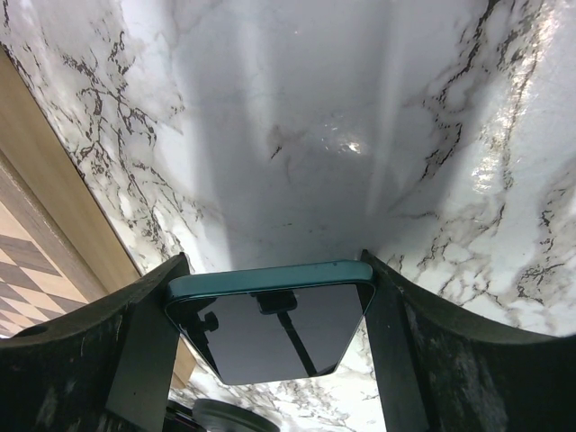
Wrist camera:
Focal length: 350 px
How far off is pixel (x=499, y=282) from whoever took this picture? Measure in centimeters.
13.7 centimeters
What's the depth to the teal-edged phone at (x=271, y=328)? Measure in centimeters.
14.4 centimeters
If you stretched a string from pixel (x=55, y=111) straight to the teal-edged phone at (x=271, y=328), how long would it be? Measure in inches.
4.8 inches
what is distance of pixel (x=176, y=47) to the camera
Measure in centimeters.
10.3 centimeters
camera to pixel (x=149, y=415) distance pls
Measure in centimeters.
11.0 centimeters
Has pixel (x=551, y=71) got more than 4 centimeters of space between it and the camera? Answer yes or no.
yes
